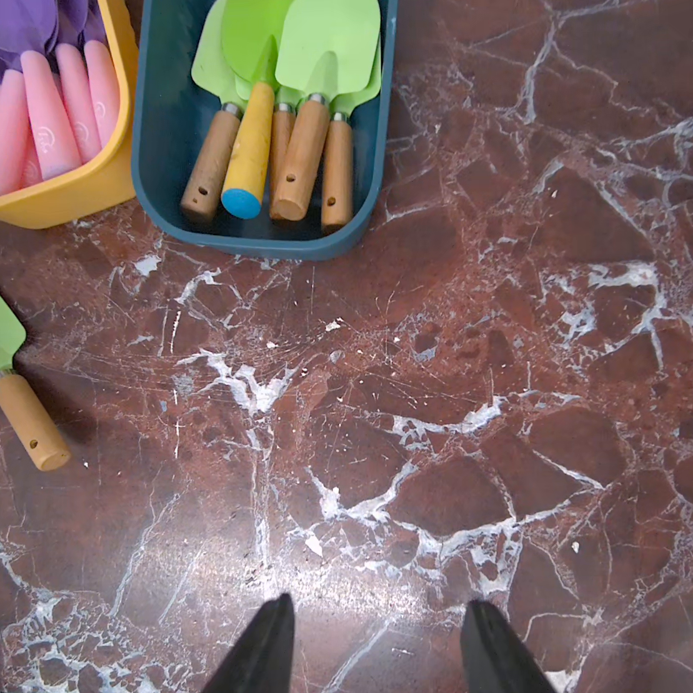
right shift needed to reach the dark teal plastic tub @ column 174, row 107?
no
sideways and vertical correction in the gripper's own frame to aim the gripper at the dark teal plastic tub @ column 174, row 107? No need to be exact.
15 cm to the left; 11 cm up
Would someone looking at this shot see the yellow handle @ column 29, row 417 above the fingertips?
yes
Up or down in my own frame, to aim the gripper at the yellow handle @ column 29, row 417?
down
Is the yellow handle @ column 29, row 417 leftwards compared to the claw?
yes
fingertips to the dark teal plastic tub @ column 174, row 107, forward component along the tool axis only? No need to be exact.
29 cm
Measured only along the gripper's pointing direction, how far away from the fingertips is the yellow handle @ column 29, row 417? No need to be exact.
20 cm
